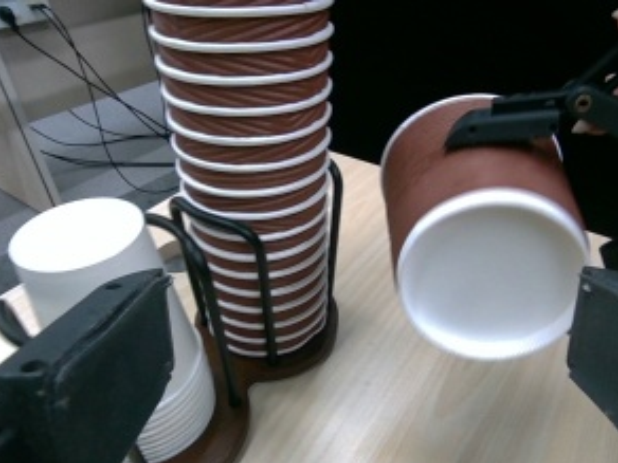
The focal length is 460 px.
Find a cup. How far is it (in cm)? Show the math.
Pixel: (485, 225)
Edges: (391, 250), (574, 204)
Size in pixels = sqrt((574 - 391)^2 + (250 - 204)^2) = 189 px
Real size ≈ 6.0 cm
Distance = focal length * real size / size in pixels = 460 * 6.0 / 189 = 14.6 cm
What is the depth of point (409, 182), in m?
0.174
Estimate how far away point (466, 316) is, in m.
0.160
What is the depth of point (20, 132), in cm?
137.8
